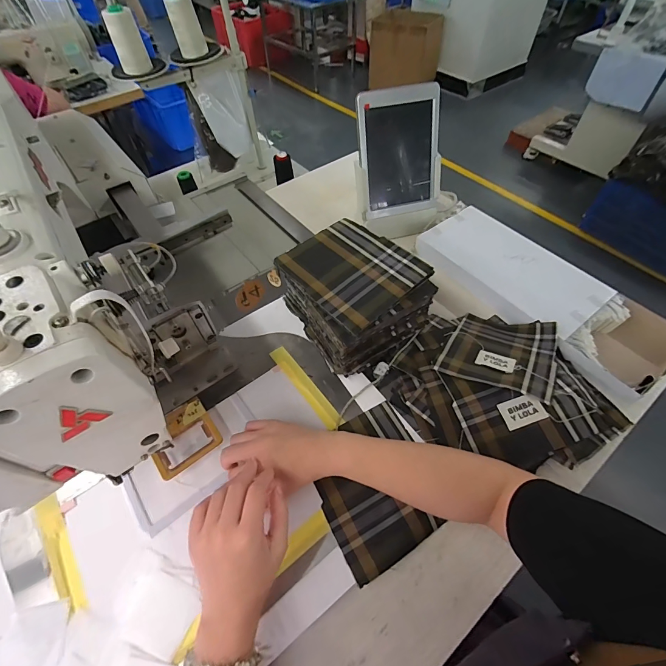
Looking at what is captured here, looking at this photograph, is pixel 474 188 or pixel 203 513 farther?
pixel 474 188

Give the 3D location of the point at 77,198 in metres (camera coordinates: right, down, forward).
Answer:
(-0.494, -0.260, 0.672)

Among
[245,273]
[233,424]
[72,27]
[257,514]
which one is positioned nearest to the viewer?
[257,514]

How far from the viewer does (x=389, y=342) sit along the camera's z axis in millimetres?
517

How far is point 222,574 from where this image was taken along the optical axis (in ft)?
0.968

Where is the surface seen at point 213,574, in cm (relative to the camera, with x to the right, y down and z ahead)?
(-10.2, 20.7, 29.8)

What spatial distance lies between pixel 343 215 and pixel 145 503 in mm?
598

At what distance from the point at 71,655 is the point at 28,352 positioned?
324 mm

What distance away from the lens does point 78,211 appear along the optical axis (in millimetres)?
678

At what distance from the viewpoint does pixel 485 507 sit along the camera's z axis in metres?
0.382

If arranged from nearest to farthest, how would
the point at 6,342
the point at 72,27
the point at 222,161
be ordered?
the point at 6,342, the point at 222,161, the point at 72,27

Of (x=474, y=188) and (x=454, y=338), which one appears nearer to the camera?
(x=454, y=338)

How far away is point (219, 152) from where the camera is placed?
3.114 ft

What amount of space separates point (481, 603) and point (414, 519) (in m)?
0.106

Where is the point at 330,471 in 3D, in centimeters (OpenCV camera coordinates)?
(-0.3, 15.4, 38.7)

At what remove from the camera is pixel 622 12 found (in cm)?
153.8

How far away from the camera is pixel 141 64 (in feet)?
2.488

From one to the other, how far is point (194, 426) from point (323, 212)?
1.650 ft

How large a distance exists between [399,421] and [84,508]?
0.410 meters

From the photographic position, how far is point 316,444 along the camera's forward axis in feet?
1.289

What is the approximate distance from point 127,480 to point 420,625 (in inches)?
14.87

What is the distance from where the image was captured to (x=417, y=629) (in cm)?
36.5

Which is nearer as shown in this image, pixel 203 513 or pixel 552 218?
pixel 203 513
